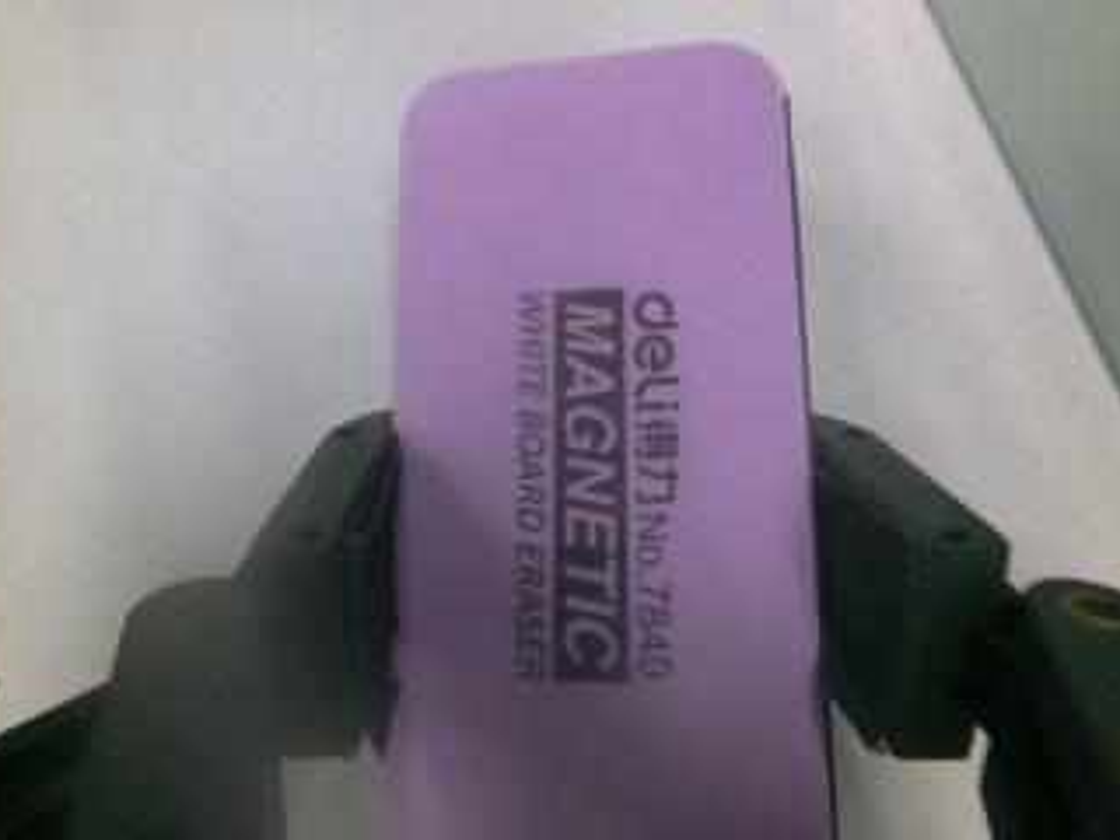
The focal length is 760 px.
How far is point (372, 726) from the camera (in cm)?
7.6
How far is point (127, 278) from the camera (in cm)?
14.2
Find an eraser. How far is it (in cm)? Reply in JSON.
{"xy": [610, 708], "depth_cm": 7.6}
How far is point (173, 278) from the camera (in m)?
0.141
